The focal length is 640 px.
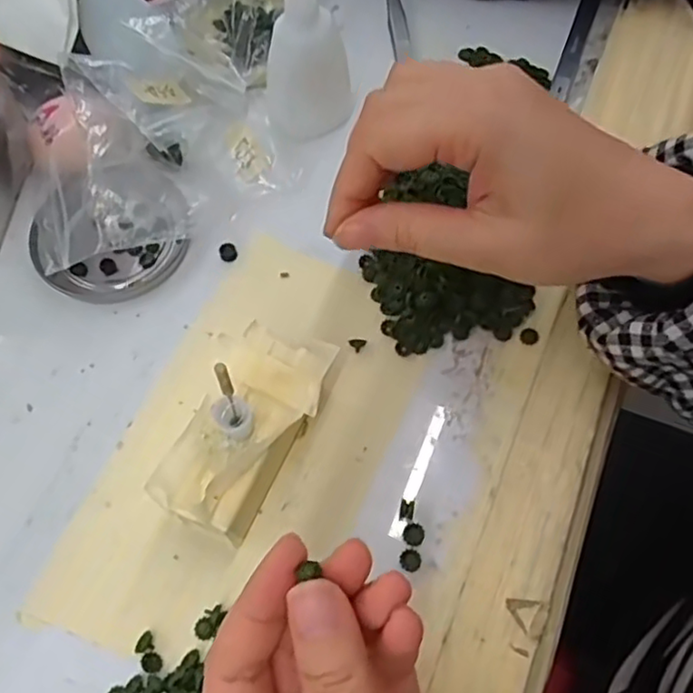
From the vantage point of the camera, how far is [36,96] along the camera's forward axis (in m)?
0.362

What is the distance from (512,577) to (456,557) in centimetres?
2.3

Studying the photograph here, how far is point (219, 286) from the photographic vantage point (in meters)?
0.321

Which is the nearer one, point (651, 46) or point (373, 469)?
point (373, 469)

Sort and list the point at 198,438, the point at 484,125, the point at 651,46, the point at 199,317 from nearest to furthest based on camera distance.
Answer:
the point at 484,125 → the point at 198,438 → the point at 199,317 → the point at 651,46

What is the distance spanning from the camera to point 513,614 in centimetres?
25.4

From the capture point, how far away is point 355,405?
0.294 metres

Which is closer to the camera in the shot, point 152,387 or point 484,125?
point 484,125

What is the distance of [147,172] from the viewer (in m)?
0.341

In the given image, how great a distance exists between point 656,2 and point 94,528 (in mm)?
423

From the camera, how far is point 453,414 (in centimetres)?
29.0

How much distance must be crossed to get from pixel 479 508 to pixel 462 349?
74 mm

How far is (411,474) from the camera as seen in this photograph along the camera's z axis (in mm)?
279

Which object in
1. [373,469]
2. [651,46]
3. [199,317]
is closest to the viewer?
[373,469]

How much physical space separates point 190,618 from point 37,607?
0.208 feet

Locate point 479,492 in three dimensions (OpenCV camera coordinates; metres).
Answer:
(0.057, 0.063, 0.275)

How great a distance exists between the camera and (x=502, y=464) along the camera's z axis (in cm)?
27.9

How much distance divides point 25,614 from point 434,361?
203 mm

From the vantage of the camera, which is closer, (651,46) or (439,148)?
(439,148)

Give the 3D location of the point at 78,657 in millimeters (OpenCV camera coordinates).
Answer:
(-106, 123, 254)

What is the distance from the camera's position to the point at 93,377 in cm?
30.2

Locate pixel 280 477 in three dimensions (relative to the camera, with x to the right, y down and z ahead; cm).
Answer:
(-2.9, 5.7, 28.1)

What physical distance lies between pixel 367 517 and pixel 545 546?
0.243 ft
